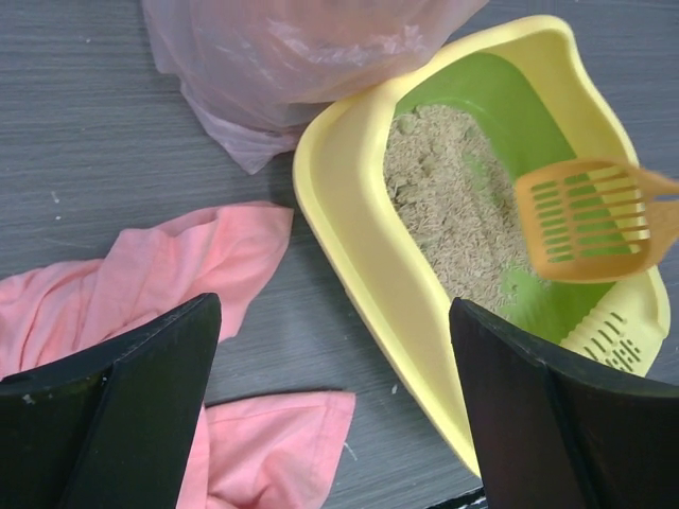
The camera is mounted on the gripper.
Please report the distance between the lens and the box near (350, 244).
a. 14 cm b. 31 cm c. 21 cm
b. 31 cm
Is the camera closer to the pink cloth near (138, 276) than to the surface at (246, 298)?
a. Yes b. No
a. Yes
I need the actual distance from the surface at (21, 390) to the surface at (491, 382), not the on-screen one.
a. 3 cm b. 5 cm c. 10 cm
c. 10 cm
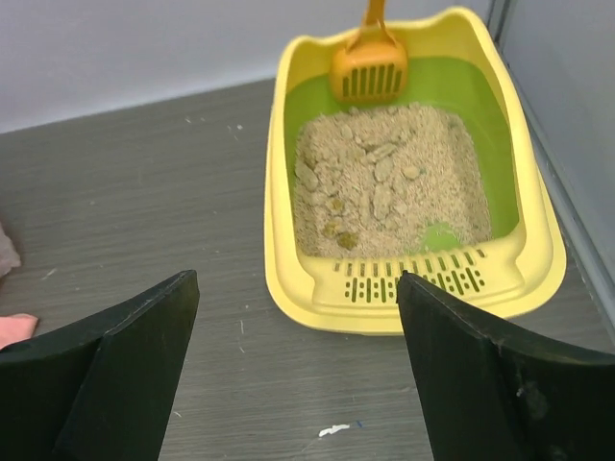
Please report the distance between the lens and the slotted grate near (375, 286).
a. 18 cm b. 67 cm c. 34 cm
c. 34 cm
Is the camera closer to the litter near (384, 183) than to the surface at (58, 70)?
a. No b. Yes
b. Yes
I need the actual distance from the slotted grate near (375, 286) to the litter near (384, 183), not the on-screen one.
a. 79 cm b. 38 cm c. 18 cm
c. 18 cm
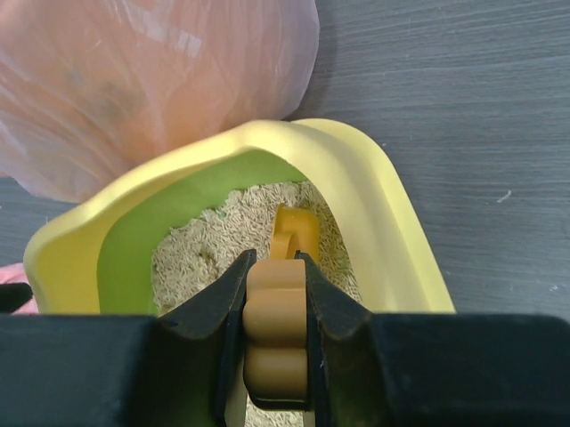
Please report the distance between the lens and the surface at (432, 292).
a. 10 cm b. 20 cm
b. 20 cm
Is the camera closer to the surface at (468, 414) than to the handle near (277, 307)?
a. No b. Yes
b. Yes
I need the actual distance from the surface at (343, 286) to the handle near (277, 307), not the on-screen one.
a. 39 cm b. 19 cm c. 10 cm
b. 19 cm
